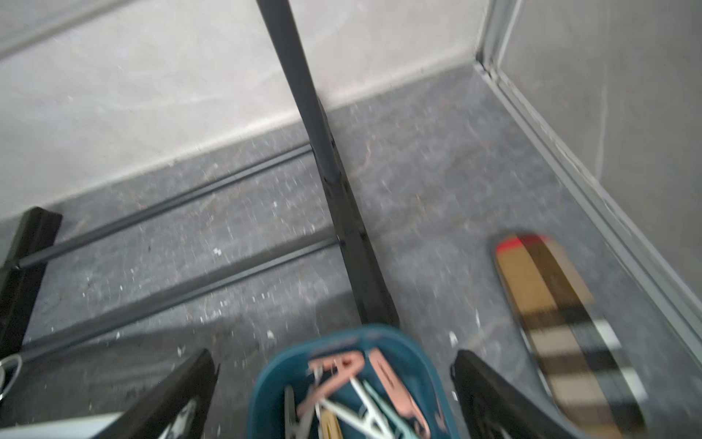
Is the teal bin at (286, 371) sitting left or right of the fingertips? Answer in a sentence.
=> The side of the gripper that the teal bin at (286, 371) is on is the left.
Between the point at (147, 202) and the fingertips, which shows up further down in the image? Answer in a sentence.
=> In the image, the fingertips appear further down.
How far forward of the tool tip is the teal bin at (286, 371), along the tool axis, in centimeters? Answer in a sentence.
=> The forward distance from the fingertips along the gripper's pointing direction to the teal bin at (286, 371) is 8.2 cm.
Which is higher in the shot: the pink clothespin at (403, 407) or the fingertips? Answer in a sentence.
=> In the shot, the fingertips appear higher than the pink clothespin at (403, 407).
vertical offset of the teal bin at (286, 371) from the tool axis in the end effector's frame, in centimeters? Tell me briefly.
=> Move 13.0 cm down.
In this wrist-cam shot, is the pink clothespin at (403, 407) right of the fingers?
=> yes
